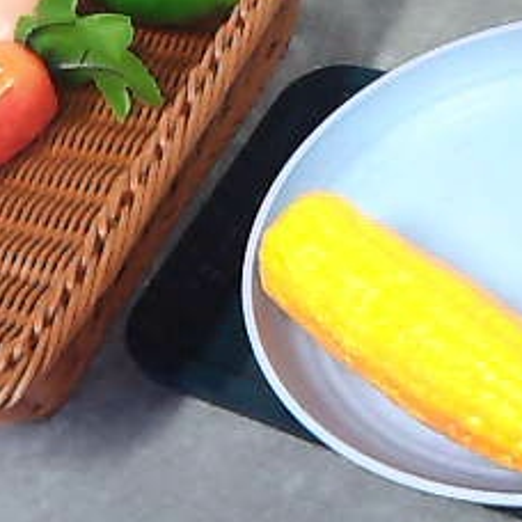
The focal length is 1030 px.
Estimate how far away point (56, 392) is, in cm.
36.5
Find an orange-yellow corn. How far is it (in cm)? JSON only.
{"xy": [415, 326], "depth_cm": 30.5}
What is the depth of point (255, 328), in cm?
34.2
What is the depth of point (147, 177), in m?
0.354
